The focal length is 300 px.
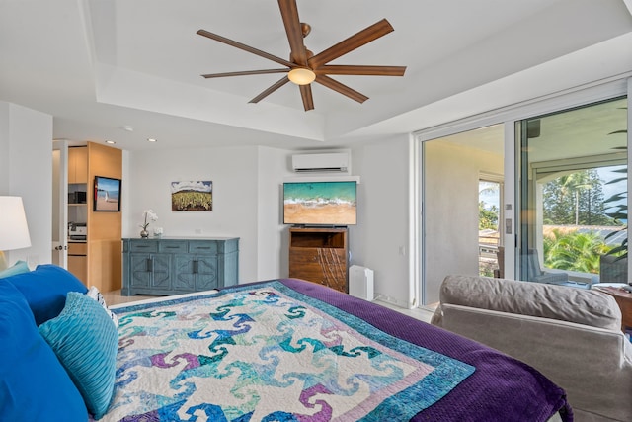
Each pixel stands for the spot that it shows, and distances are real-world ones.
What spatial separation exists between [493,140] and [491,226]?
1.46 metres

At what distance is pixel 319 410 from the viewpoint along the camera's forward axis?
2.88 feet

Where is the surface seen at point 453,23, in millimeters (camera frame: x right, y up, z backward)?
(1014, 1382, -2199)

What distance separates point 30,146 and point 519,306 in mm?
4364

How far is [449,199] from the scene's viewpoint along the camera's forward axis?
439cm

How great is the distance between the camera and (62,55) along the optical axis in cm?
204

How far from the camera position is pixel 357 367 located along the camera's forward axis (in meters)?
1.11

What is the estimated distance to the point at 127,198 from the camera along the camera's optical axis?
16.6 ft

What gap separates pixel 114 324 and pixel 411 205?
11.5 ft

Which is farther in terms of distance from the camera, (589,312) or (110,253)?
(110,253)

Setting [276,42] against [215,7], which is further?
[276,42]

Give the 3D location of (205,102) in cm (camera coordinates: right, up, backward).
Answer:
(-125, 123, -339)

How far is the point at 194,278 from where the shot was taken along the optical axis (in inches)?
174

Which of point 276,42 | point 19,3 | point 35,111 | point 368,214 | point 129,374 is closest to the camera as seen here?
point 129,374

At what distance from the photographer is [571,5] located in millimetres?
1935

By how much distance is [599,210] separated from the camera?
2410 millimetres

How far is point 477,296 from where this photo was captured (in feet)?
5.47

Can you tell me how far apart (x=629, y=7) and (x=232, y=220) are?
15.0ft

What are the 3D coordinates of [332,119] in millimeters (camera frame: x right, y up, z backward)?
(230, 1297, -4219)

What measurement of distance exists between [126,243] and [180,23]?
137 inches

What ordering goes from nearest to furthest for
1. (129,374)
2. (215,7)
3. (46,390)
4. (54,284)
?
(46,390) < (129,374) < (54,284) < (215,7)

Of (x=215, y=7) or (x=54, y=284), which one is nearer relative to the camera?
(x=54, y=284)

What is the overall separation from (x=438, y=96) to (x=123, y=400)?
3050 mm
